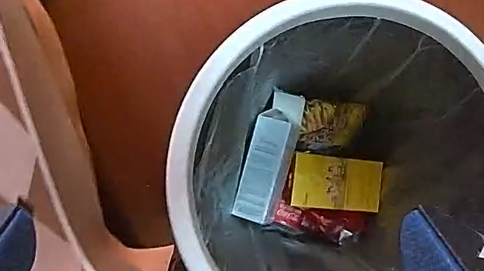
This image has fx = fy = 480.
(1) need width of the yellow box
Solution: 5.2 cm.
